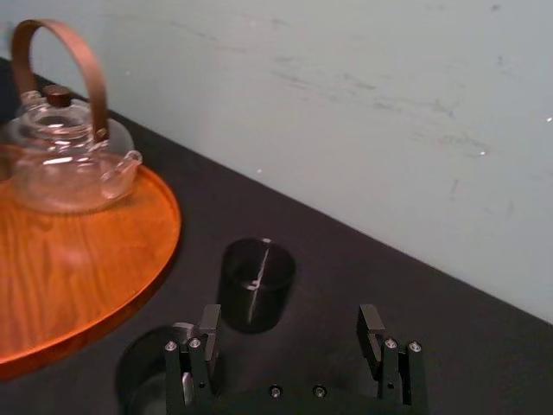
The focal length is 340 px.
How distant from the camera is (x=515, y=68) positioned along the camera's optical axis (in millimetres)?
326

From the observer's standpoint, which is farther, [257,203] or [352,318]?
[257,203]

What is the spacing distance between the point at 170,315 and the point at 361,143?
0.30 meters

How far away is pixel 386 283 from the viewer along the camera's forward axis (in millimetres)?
391

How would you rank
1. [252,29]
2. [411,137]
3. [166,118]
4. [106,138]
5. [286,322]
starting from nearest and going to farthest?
[286,322] < [106,138] < [411,137] < [252,29] < [166,118]

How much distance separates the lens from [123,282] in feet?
1.03

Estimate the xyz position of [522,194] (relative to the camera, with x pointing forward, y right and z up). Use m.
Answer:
(0.366, 0.265, 0.020)

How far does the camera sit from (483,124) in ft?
1.17

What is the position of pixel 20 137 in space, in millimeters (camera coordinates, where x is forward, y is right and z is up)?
(343, -263, 77)

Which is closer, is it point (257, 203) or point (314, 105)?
point (314, 105)

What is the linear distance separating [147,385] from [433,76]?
0.39 metres

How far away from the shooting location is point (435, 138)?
1.264 feet

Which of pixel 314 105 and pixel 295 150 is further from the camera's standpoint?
pixel 295 150

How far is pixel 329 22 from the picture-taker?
0.39 m

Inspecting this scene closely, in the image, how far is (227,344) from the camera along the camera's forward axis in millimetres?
288

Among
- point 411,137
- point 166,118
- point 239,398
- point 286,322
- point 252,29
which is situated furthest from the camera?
point 166,118

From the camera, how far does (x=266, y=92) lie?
461 mm

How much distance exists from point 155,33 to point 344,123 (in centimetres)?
32.4

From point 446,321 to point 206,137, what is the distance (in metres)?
0.42

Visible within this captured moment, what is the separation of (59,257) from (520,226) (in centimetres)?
48.8

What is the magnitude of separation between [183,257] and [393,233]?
273 mm

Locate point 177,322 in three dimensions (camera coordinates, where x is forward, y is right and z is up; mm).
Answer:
(296, -88, -96)

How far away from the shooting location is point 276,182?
51.5cm
